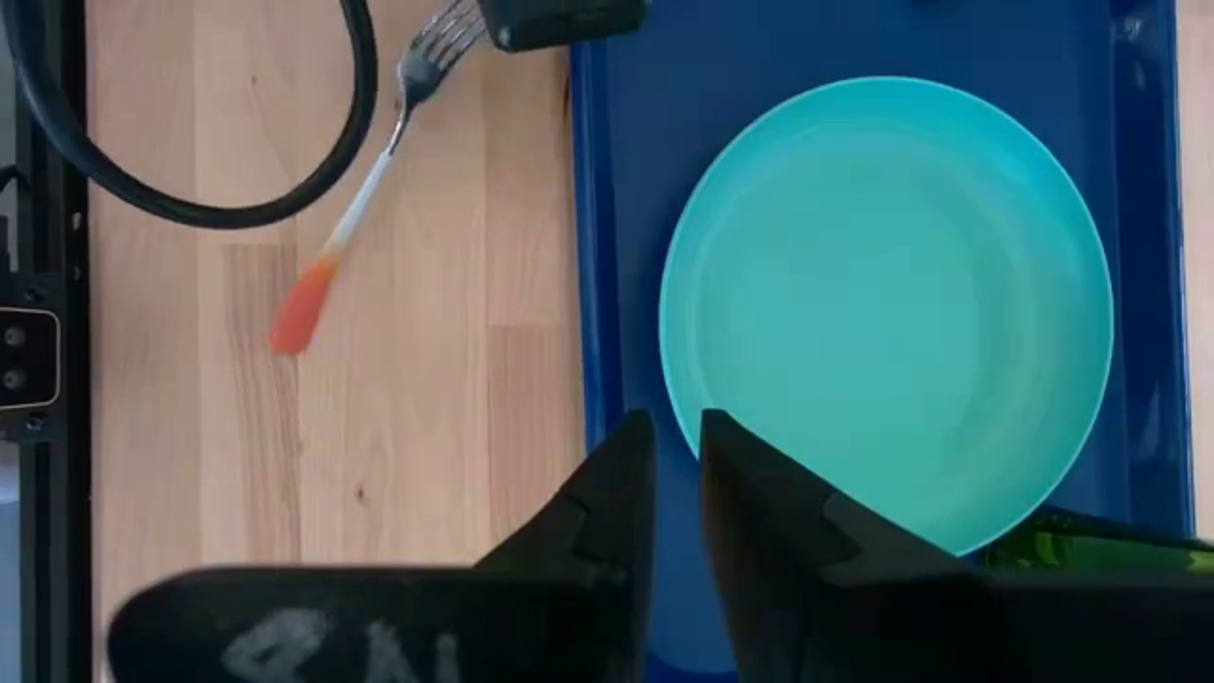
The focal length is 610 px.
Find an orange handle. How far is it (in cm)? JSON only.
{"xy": [296, 319], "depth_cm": 30.6}
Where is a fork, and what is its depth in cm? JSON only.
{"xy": [420, 63], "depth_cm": 31.2}
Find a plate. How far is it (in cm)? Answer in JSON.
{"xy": [886, 321], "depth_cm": 34.9}
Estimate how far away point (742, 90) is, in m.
0.340
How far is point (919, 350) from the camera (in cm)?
35.2
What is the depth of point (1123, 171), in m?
0.370
